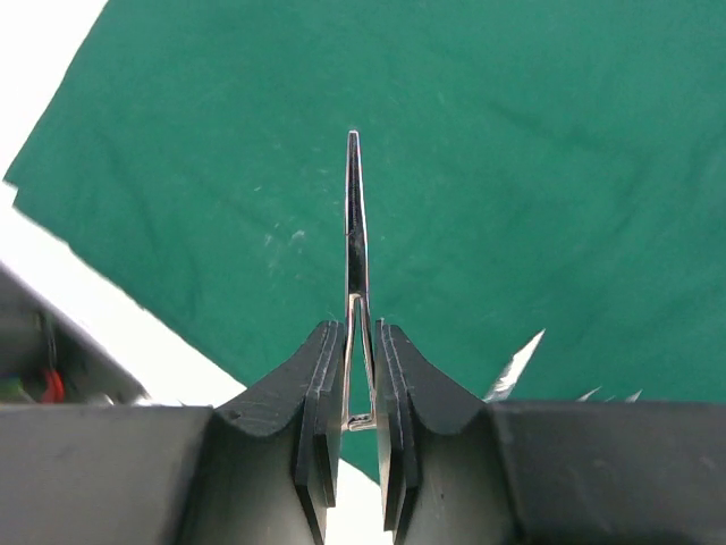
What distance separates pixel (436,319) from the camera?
31.9 cm
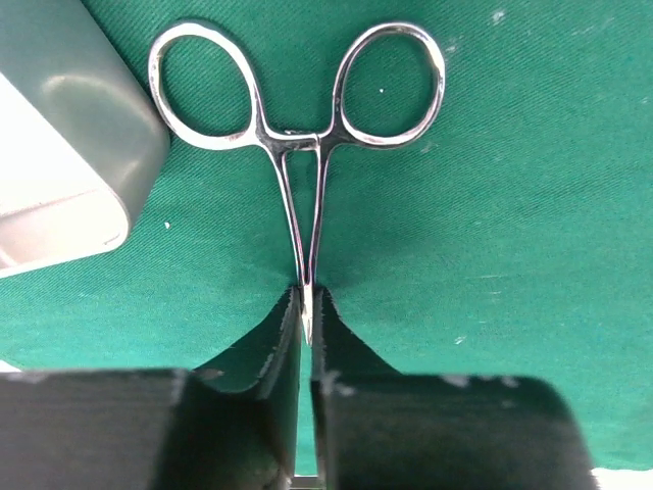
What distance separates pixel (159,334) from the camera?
17.3 cm
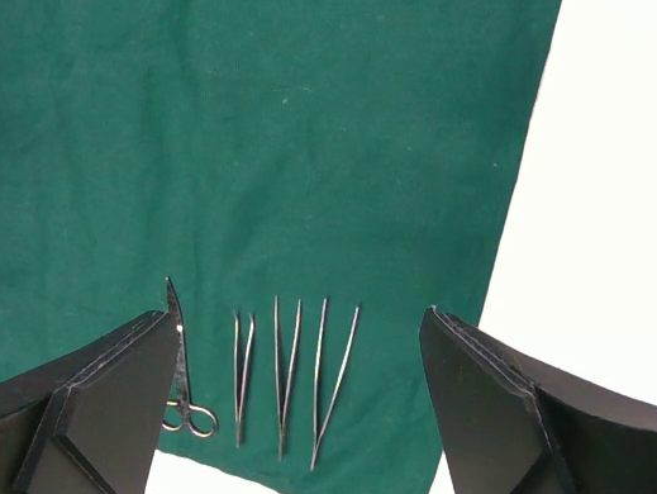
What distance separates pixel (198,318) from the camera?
34.0 cm
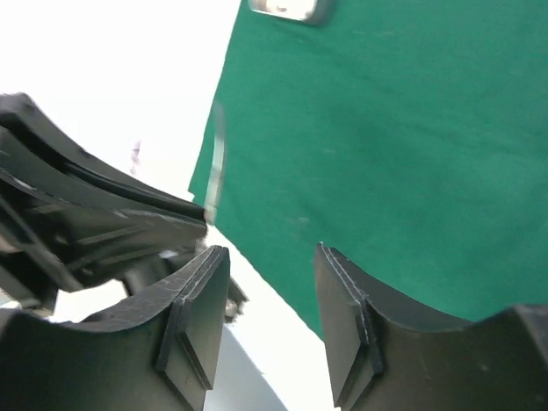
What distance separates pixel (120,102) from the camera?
62.0 cm
